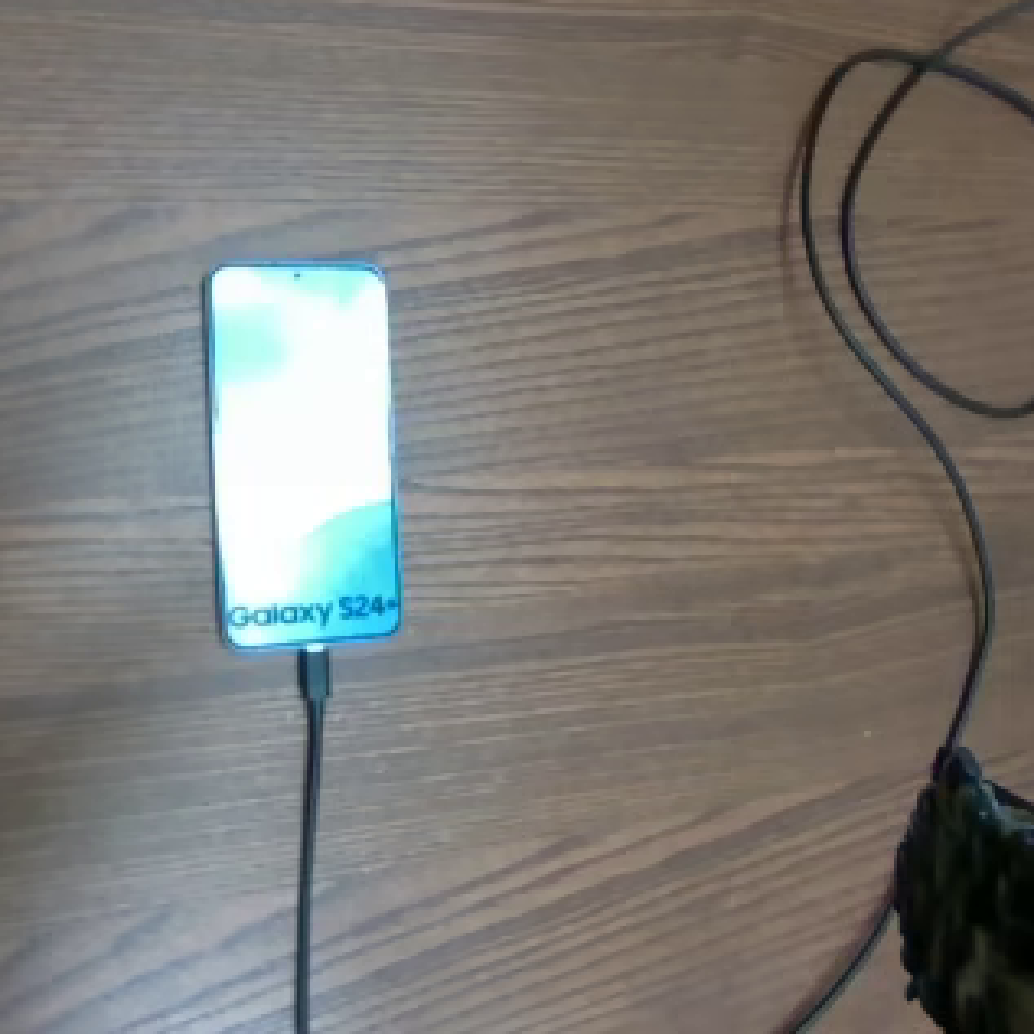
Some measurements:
Considering only width, is the phone too wide to pass between fingers opened to 10 cm?

No

Which horizontal direction must the phone itself travel to be centred in the picture?

Right

